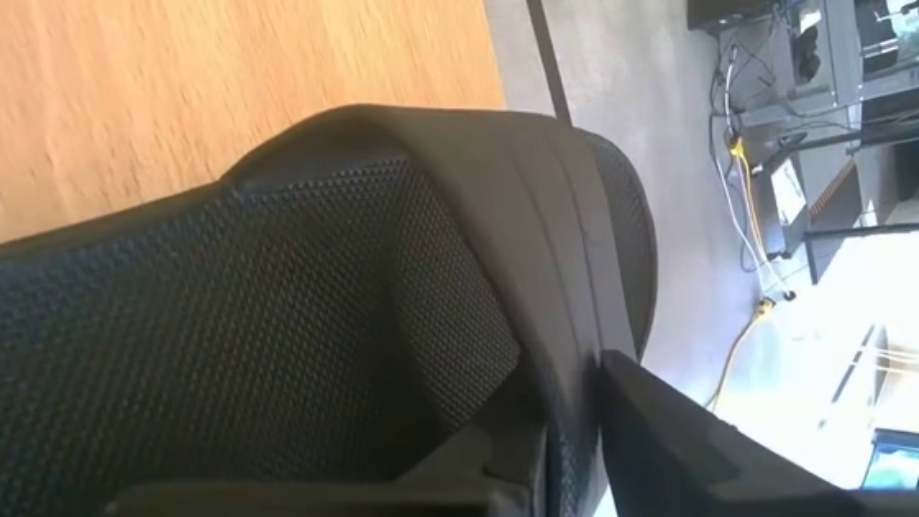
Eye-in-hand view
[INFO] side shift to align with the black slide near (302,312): Left by 2.2 inches.
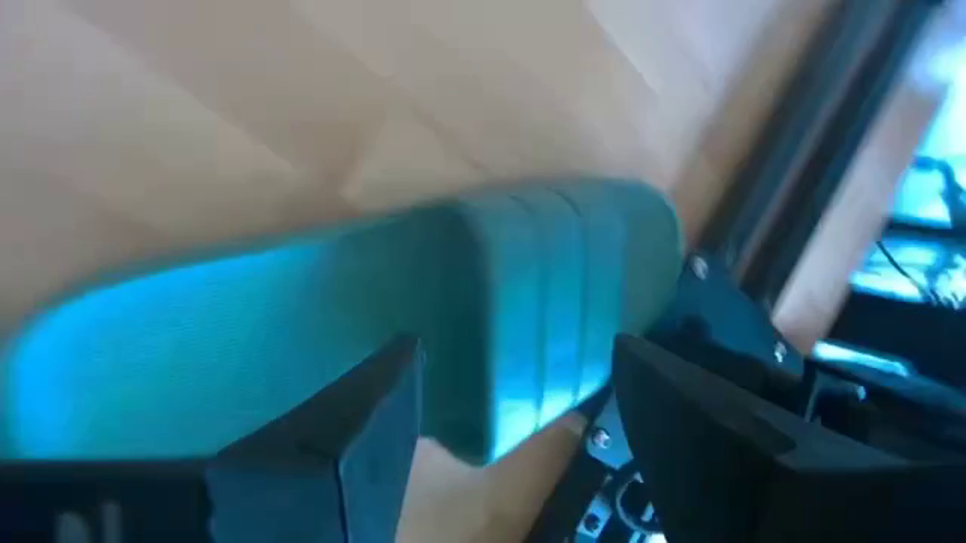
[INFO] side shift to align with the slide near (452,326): Left by 0.9 inches.
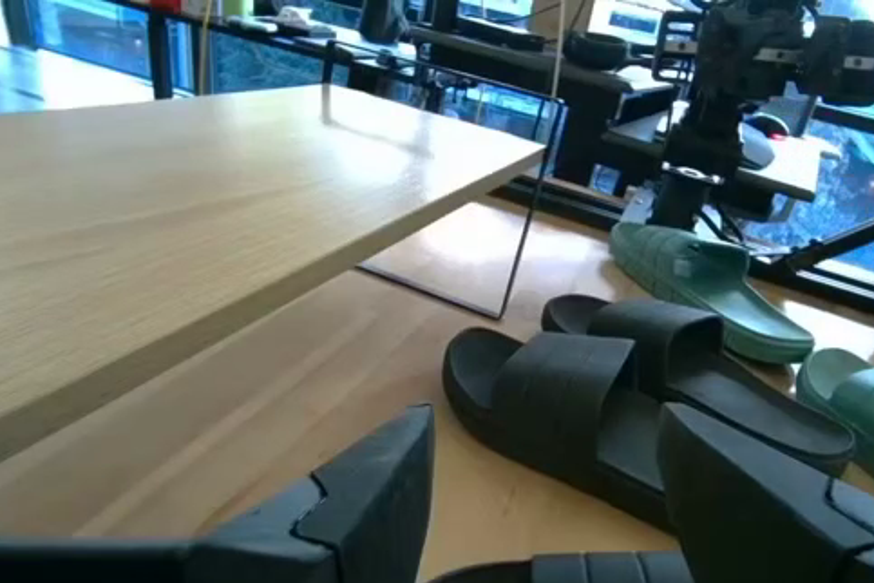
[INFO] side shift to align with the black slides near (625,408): Right by 3.2 inches.
